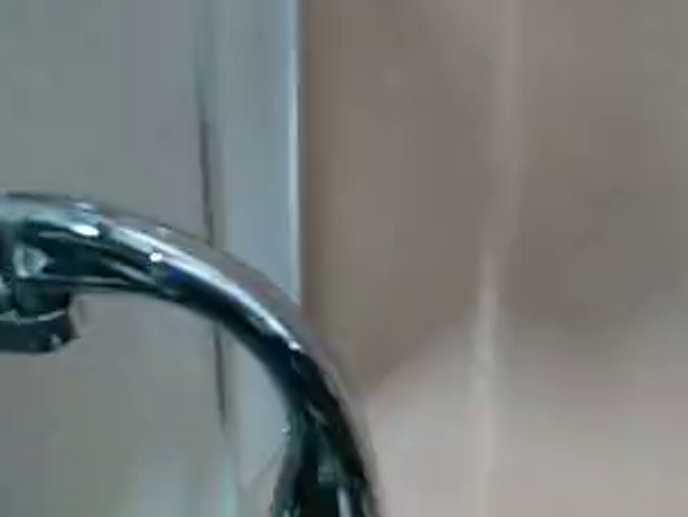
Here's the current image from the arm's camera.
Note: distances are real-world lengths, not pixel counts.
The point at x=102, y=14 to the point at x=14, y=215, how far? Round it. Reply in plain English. Roughly 6 cm in a straight line.
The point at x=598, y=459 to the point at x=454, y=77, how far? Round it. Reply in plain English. Roughly 15 cm in a straight line.
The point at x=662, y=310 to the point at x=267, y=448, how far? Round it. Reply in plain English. Roughly 14 cm in a straight line.
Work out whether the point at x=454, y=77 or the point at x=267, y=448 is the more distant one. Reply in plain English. The point at x=454, y=77 is the more distant one.
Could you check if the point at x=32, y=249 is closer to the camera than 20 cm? Yes
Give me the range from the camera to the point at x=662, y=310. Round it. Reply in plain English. 28 cm from the camera.
